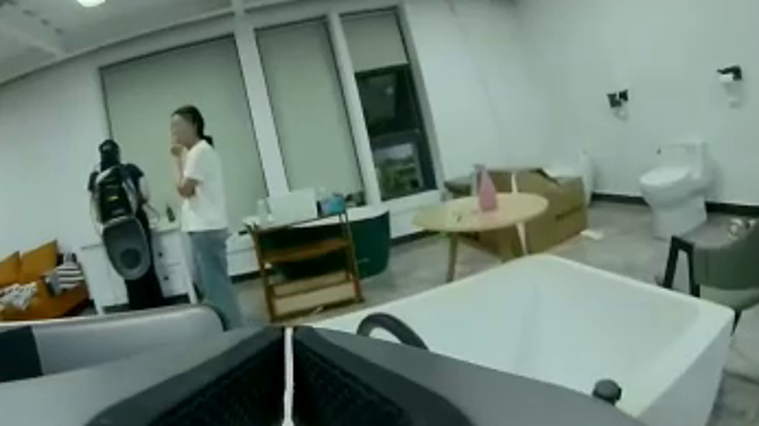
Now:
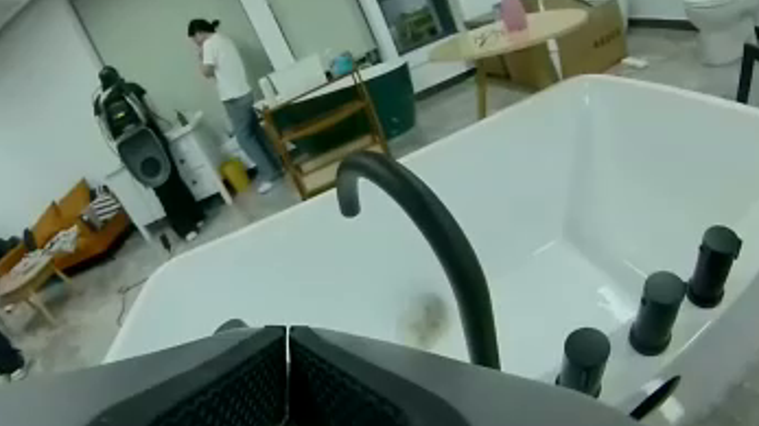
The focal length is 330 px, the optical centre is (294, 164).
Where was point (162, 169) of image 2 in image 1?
[141, 262]
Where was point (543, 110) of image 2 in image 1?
[503, 282]
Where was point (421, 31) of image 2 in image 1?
[403, 181]
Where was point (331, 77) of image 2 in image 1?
[321, 212]
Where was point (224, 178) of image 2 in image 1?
[195, 281]
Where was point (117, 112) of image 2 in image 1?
[110, 194]
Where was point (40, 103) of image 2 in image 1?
[39, 155]
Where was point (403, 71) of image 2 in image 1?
[384, 218]
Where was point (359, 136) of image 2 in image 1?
[334, 271]
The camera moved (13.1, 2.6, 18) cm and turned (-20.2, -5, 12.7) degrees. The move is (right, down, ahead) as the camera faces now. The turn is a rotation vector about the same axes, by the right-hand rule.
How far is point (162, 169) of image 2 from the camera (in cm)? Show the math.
In image 1: (141, 262)
Lens distortion: too large to triangulate
Estimated depth ≈ 219.8 cm
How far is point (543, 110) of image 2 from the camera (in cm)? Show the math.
In image 1: (503, 282)
Lens distortion: too large to triangulate
Estimated depth ≈ 79.1 cm
